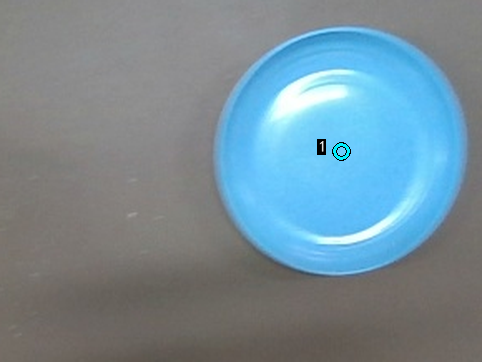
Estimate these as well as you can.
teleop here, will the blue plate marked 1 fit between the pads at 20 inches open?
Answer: Yes.
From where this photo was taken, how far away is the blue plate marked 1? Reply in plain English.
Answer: The depth is 21.0 inches.
